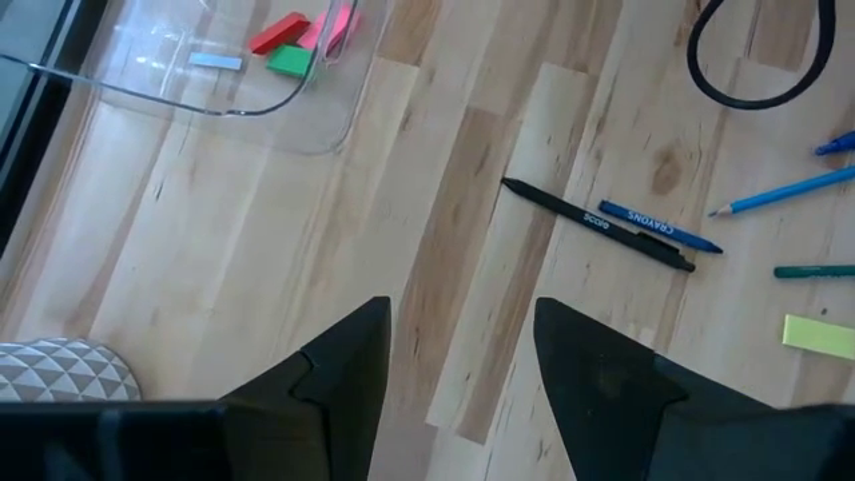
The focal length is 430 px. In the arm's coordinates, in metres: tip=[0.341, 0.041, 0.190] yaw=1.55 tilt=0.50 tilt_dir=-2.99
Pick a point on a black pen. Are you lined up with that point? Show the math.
Black pen: pixel (636, 241)
Spot straight below the gripper: (472, 311)
Offset right in the picture ≈ 0.113 m
Offset up in the picture ≈ 0.047 m
Picture right, in the arm's axes = (cos(yaw), sin(yaw)) = (cos(1.55), sin(1.55)) = (0.021, 1.000)
Picture up, in the arm's axes = (-sin(yaw), cos(yaw)) = (-1.000, 0.021)
Move = offset right × picture right + offset up × picture up = 0.113 × (0.021, 1.000) + 0.047 × (-1.000, 0.021) = (-0.045, 0.114) m
New position = tip + move = (0.341, 0.041) + (-0.045, 0.114) = (0.296, 0.155) m
Distance to move = √((-0.045)² + 0.114²) = 0.123 m
Lined up (within 0.02 m)? 0.123 ≥ 0.02, so no
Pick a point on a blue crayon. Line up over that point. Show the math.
Blue crayon: pixel (612, 209)
Spot straight below the gripper: (472, 311)
Offset right in the picture ≈ 0.099 m
Offset up in the picture ≈ 0.070 m
Picture right, in the arm's axes = (cos(yaw), sin(yaw)) = (cos(1.55), sin(1.55)) = (0.021, 1.000)
Picture up, in the arm's axes = (-sin(yaw), cos(yaw)) = (-1.000, 0.021)
Move = offset right × picture right + offset up × picture up = 0.099 × (0.021, 1.000) + 0.070 × (-1.000, 0.021) = (-0.068, 0.100) m
New position = tip + move = (0.341, 0.041) + (-0.068, 0.100) = (0.273, 0.141) m
Distance to move = √((-0.068)² + 0.100²) = 0.121 m
Lined up before moving (within 0.02 m)? 0.121 ≥ 0.02, so no
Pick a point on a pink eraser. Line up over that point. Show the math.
Pink eraser: pixel (307, 42)
Spot straight below the gripper: (472, 311)
Offset right in the picture ≈ -0.122 m
Offset up in the picture ≈ 0.207 m
Picture right, in the arm's axes = (cos(yaw), sin(yaw)) = (cos(1.55), sin(1.55)) = (0.021, 1.000)
Picture up, in the arm's axes = (-sin(yaw), cos(yaw)) = (-1.000, 0.021)
Move = offset right × picture right + offset up × picture up = -0.122 × (0.021, 1.000) + 0.207 × (-1.000, 0.021) = (-0.210, -0.118) m
New position = tip + move = (0.341, 0.041) + (-0.210, -0.118) = (0.131, -0.077) m
Distance to move = √((-0.210)² + (-0.118)²) = 0.241 m
Lined up before moving (within 0.02 m)? 0.241 ≥ 0.02, so no
